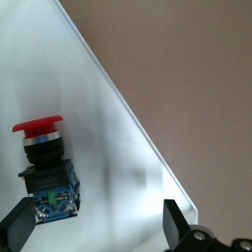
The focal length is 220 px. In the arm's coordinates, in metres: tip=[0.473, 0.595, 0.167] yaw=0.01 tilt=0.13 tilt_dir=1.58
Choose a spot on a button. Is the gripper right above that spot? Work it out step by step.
Button: at (43, 169)
Going straight down, the gripper lands at: (103, 192)
Error right in the picture: about -0.043 m
Error up in the picture: about 0.026 m
Picture right, in the arm's axes = (cos(yaw), sin(yaw)) = (cos(0.01), sin(0.01)) = (1.000, 0.010)
Picture up, in the arm's axes = (-sin(yaw), cos(yaw)) = (-0.010, 1.000)
Move = error right * picture right + error up * picture up = -0.043 * (1.000, 0.010) + 0.026 * (-0.010, 1.000) = (-0.043, 0.026) m
Goal = tip + move = (0.473, 0.595) + (-0.043, 0.026) = (0.430, 0.621) m
Length of the move = sqrt((-0.043)^2 + 0.026^2) = 0.050 m
Lined up (within 0.02 m)? 0.050 >= 0.02, so no
